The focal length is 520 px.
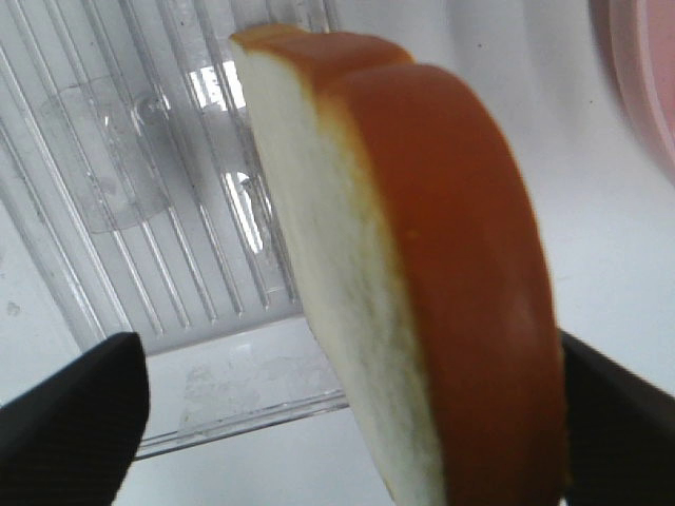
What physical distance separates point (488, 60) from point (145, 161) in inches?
4.97

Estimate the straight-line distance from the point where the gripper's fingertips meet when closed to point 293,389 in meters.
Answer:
0.06

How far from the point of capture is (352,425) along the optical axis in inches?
9.22

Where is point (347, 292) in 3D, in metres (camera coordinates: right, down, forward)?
(0.002, 0.011, 0.094)

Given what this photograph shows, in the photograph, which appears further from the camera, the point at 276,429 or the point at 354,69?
the point at 276,429

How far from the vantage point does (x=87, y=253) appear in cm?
19.6

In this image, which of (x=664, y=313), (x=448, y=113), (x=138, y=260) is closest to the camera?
(x=448, y=113)

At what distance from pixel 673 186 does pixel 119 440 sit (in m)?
0.21

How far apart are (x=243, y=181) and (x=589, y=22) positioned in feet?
0.44

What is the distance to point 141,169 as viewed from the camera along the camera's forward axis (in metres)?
0.19

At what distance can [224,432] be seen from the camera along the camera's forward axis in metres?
0.17

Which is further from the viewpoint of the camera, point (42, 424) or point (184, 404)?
point (184, 404)

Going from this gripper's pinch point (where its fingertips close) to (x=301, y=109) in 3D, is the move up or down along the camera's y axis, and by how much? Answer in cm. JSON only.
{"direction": "up", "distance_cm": 5.1}

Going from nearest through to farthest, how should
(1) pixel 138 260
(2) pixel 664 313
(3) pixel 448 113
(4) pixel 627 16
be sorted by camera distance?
1. (3) pixel 448 113
2. (4) pixel 627 16
3. (1) pixel 138 260
4. (2) pixel 664 313

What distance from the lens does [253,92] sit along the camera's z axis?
153mm

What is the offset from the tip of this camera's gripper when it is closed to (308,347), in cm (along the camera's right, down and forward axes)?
(-1.0, 1.2, 7.3)

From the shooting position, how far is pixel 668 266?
0.717 feet

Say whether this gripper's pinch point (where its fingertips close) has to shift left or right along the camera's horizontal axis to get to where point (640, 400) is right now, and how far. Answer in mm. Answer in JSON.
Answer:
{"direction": "right", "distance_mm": 50}

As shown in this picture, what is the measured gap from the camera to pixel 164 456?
23.2cm

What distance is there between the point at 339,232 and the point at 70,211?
143 mm

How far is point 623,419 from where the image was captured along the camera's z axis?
0.09 m

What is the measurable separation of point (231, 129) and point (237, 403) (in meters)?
0.09

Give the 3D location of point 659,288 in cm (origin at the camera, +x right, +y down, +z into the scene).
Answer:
(13.7, 2.5, 22.2)

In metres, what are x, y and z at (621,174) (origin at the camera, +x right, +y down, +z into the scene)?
(0.110, -0.021, 0.202)

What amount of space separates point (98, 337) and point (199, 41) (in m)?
0.12

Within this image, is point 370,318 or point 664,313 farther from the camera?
point 664,313

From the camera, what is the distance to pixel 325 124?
72 mm
